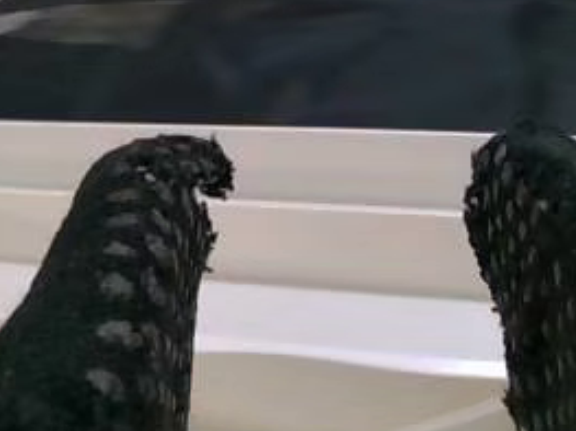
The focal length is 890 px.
Prompt: How far does the camera sit from the spot at pixel [237, 114] in inches?
Response: 17.0

Prompt: The spot at pixel [336, 423] or the spot at pixel [139, 329]: which one is nearer the camera?
Response: spot at pixel [139, 329]

Prompt: What distance is the spot at pixel [165, 33] from the camera at in inches?
Response: 20.7

Prompt: Work out how far the spot at pixel [165, 33] is from the spot at pixel [329, 381]. Report lengths in inches.
Response: 12.8

Prompt: Please compute the straight-line distance between the spot at pixel [336, 423] and the spot at pixel [312, 55]. Report lengths in inches.
Response: 10.5

